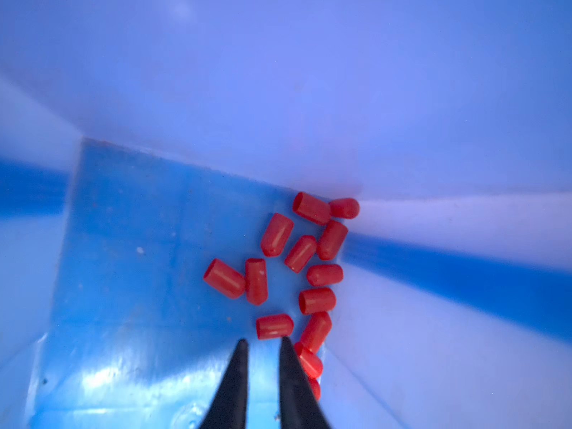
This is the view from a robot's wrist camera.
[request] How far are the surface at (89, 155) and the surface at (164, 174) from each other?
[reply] About 2.8 cm.
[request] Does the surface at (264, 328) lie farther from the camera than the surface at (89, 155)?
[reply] Yes.
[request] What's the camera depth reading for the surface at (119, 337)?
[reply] About 9.7 cm.
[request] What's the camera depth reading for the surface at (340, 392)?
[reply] About 12.0 cm.
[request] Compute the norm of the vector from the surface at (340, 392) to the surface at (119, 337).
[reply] About 10.5 cm.
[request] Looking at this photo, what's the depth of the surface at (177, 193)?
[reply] About 10.3 cm.
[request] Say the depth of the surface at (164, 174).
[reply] About 10.0 cm.
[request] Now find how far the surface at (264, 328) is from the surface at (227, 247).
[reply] About 4.0 cm.
